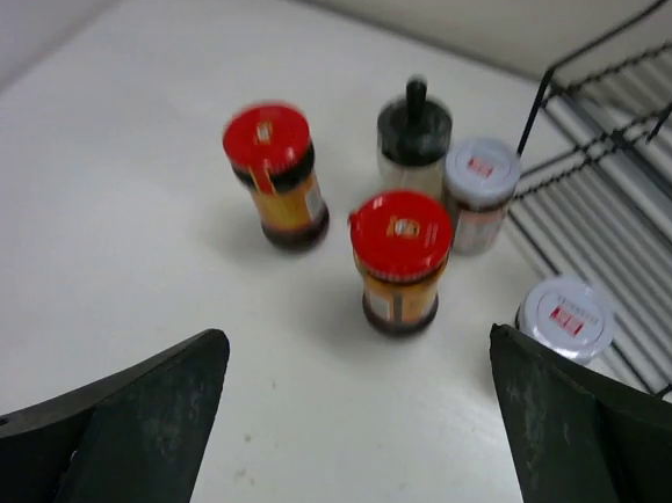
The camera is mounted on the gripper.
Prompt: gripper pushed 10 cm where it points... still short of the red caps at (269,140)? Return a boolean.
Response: true

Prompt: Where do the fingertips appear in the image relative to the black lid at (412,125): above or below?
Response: In the image, the fingertips are below the black lid at (412,125).

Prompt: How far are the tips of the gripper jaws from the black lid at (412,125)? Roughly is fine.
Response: Something like 10 in.

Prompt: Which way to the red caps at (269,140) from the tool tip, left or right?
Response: Left, that's it.

